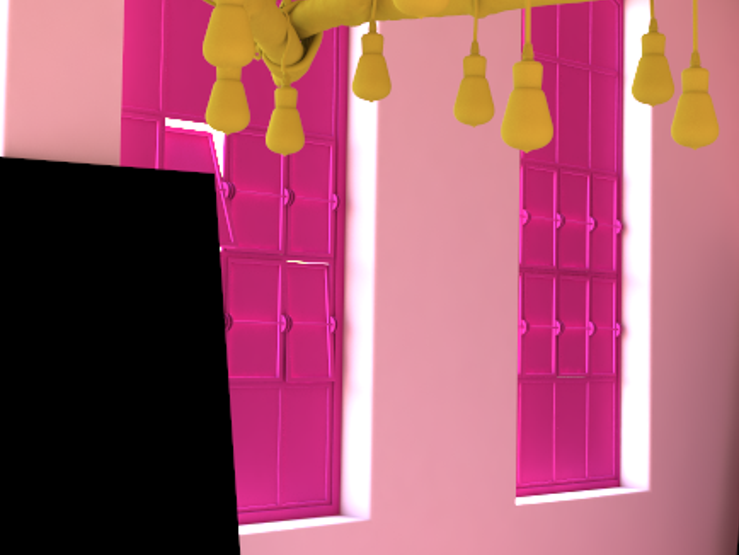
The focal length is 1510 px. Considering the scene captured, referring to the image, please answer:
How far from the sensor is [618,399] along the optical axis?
8.87 m

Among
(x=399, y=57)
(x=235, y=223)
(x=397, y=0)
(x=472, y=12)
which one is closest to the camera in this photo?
(x=397, y=0)

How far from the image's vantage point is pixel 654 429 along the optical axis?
28.8ft

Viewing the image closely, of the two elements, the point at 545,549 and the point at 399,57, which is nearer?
the point at 399,57

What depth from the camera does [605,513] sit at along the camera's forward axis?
8.41m

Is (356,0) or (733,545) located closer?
(356,0)

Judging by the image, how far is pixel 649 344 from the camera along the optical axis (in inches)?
345

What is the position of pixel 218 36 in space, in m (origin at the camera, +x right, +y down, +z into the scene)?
(-0.29, -0.46, 2.85)

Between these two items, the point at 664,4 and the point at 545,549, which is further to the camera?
the point at 664,4

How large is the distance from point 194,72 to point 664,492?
3.97 meters

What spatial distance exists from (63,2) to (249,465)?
225 centimetres

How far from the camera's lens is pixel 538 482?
8.33 m

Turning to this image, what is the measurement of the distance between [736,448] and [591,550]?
62.8 inches

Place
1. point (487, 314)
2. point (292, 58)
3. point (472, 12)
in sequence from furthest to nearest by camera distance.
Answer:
1. point (487, 314)
2. point (292, 58)
3. point (472, 12)

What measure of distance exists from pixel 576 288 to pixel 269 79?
2543 mm

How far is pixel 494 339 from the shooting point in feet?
25.3

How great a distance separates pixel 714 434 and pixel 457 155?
9.30ft

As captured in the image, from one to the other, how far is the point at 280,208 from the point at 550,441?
2.38 m

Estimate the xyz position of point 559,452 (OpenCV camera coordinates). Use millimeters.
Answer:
(1050, 966, 8475)

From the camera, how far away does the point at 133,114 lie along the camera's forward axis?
631 centimetres

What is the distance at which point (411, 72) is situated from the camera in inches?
287

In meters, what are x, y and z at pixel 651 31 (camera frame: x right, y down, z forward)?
(0.68, -0.60, 3.69)

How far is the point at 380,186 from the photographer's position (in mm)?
7112
